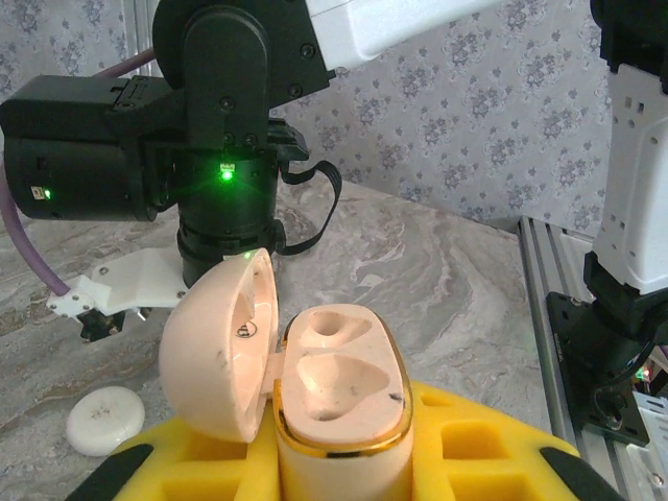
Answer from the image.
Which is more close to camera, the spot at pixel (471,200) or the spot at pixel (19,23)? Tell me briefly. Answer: I'd say the spot at pixel (19,23).
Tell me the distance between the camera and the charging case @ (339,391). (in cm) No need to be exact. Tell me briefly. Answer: About 7 centimetres.
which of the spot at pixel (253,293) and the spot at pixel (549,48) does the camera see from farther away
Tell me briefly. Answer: Probably the spot at pixel (549,48).
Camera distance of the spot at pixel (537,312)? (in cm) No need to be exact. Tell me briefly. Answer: Somewhere near 52 centimetres.
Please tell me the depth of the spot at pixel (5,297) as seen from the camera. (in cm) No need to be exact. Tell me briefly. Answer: Its depth is about 37 centimetres.
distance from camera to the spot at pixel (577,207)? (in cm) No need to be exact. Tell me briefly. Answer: It's roughly 69 centimetres from the lens.
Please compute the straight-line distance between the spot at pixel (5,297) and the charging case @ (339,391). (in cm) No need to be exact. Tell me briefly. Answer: That's roughly 43 centimetres.
